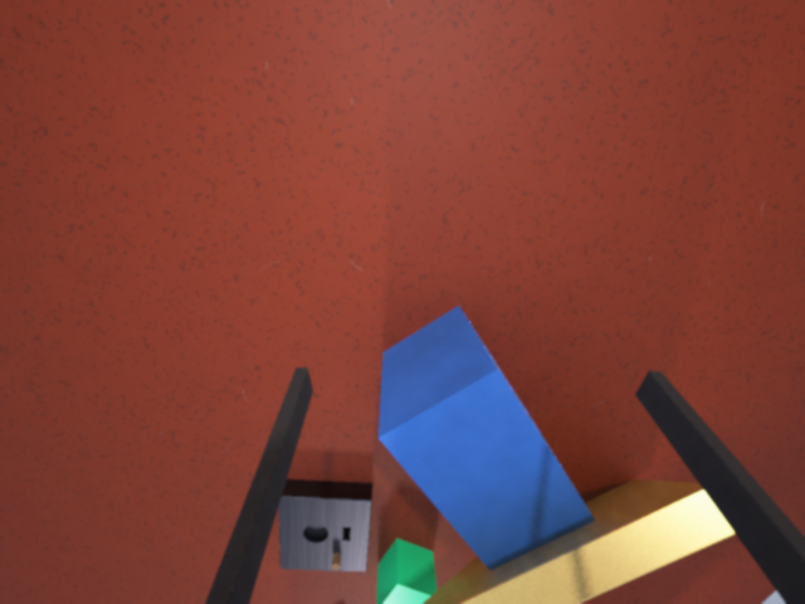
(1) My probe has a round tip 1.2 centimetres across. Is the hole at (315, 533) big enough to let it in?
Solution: yes
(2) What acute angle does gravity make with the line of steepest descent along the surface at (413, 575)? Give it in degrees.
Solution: ~0 deg
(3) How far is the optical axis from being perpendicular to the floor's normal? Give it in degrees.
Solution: ~72 deg
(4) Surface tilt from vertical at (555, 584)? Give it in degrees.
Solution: ~39 deg
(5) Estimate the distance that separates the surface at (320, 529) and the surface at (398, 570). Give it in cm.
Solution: ~6.7 centimetres
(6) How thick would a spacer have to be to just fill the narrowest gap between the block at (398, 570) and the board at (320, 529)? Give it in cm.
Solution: ~1.5 centimetres
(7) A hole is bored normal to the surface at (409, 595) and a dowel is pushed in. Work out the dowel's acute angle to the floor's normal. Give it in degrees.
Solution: ~1 deg
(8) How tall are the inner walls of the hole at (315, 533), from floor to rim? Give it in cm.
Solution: ~0.5 centimetres
